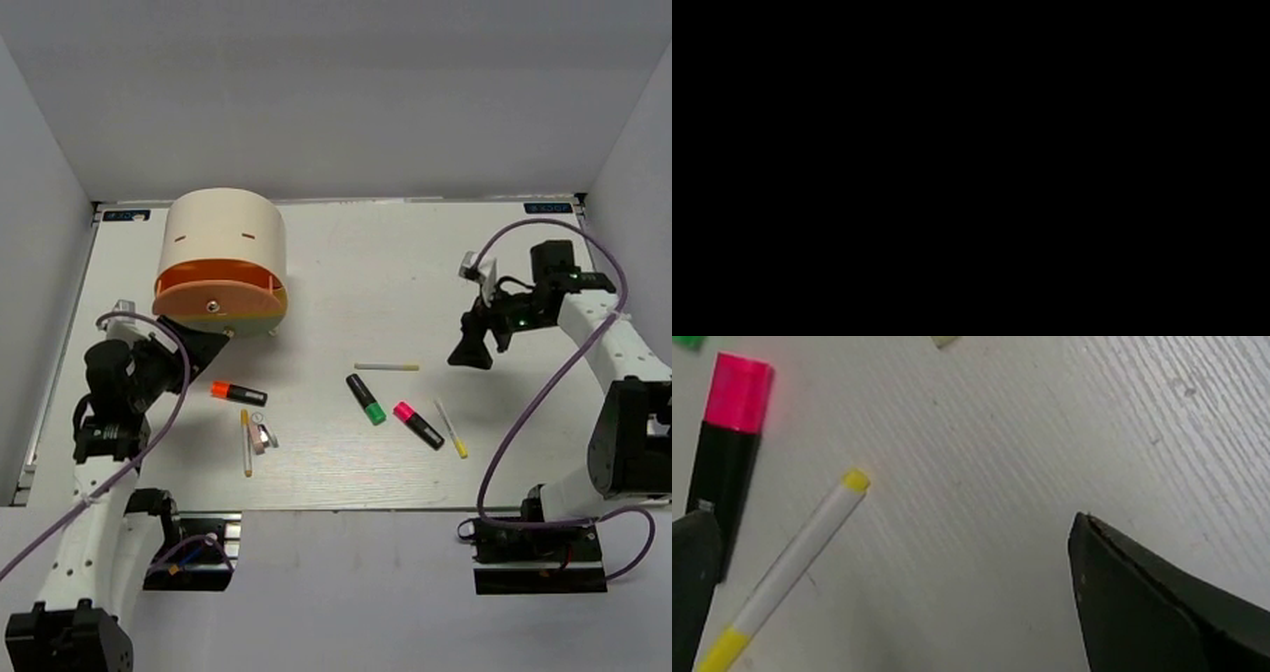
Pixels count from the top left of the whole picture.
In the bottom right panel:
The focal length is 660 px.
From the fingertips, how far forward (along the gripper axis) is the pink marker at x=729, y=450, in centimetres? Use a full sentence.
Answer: For the fingertips to be even with the pink marker at x=729, y=450, the arm must advance 10.6 cm.
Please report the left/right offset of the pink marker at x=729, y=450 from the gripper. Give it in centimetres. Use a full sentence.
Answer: Centering the tool tip on the pink marker at x=729, y=450 calls for a sideways translation of 8.1 cm left.
